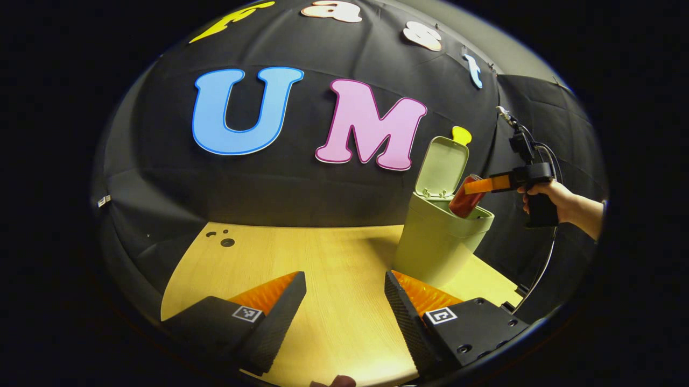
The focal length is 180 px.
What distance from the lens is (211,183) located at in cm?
45.5

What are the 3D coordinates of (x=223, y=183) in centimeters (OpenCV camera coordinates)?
(-39.8, -5.5, 46.9)

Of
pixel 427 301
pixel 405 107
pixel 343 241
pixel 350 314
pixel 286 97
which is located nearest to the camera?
pixel 427 301

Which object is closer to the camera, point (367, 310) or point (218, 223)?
point (367, 310)

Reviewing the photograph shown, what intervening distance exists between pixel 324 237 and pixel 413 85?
28.58 inches

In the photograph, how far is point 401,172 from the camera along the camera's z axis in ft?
2.02

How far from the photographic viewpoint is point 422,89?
46.7 centimetres

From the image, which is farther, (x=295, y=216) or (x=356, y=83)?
(x=295, y=216)

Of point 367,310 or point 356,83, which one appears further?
point 356,83

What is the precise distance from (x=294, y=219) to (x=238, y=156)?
0.32m

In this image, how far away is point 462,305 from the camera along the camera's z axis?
6.3 cm

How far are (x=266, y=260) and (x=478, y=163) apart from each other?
3.625 feet

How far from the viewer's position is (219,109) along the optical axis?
0.34 meters

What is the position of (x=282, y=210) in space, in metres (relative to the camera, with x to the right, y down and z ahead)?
(-0.216, 0.052, 0.581)

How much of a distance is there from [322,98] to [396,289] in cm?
52.9

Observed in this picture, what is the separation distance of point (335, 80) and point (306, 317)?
0.71 meters

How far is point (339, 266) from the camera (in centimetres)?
48.0

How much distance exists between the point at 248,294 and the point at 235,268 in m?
0.41

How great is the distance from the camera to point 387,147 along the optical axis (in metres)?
0.55

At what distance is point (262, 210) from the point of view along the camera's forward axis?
563 mm

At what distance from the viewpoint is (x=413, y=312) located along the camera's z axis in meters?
0.07

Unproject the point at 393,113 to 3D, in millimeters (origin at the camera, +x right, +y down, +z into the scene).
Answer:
(167, -319, 496)

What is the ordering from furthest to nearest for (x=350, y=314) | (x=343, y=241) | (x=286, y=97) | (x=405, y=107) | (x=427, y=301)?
1. (x=343, y=241)
2. (x=405, y=107)
3. (x=286, y=97)
4. (x=350, y=314)
5. (x=427, y=301)
